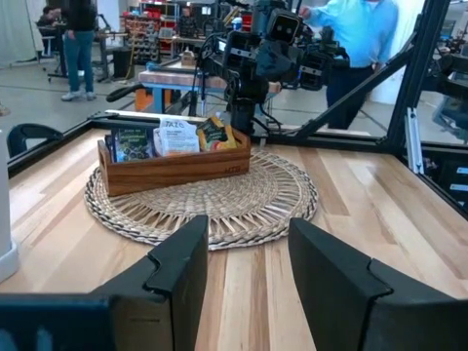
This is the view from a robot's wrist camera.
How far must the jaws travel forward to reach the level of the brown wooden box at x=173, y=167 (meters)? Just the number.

0.383

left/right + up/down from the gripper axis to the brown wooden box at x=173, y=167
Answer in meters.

left: 0.096 and down: 0.100

